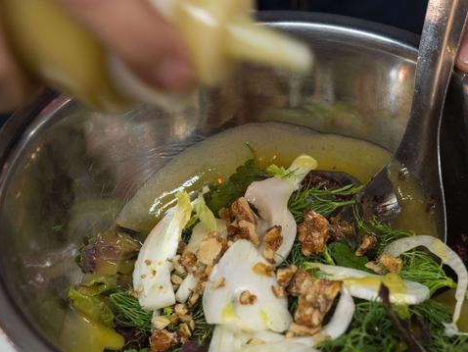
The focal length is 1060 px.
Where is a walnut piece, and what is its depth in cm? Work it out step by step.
Location: (310, 302)
Opposite edges: (302, 335), (316, 279)
Size in pixels = sqrt((316 - 302)^2 + (335 - 279)^2) = 58 px
Real size ≈ 2.5 cm
Distance from the camera = focal length * real size / size in pixels = 1060 * 2.5 / 58 = 45.7 cm
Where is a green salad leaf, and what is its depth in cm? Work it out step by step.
Location: (234, 186)
Opposite edges: (208, 206), (259, 167)
Size in pixels = sqrt((259 - 208)^2 + (206 - 167)^2) = 64 px
Real size ≈ 3.2 cm
Distance from the camera = focal length * real size / size in pixels = 1060 * 3.2 / 64 = 53.0 cm
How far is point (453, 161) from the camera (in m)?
0.515
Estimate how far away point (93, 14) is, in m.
0.311
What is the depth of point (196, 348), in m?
0.454
